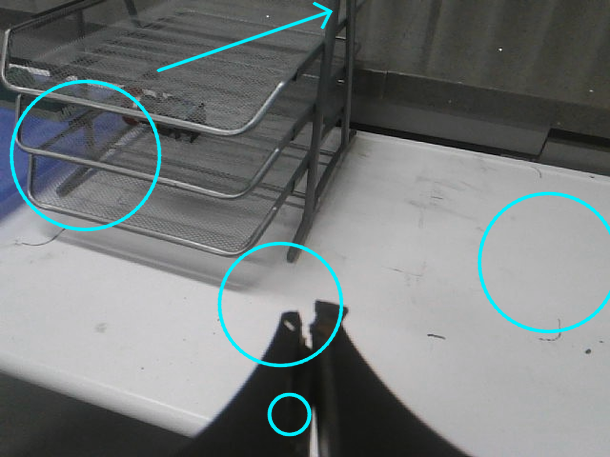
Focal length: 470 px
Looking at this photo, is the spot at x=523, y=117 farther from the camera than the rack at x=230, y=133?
Yes
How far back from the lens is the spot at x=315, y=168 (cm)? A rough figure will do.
48
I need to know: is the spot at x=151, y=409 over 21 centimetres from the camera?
Yes
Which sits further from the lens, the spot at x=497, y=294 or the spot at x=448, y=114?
spot at x=448, y=114
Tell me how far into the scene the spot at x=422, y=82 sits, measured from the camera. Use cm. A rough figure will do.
63
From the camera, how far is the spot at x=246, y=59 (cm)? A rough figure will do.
47
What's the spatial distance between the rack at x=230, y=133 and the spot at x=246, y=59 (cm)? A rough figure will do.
15
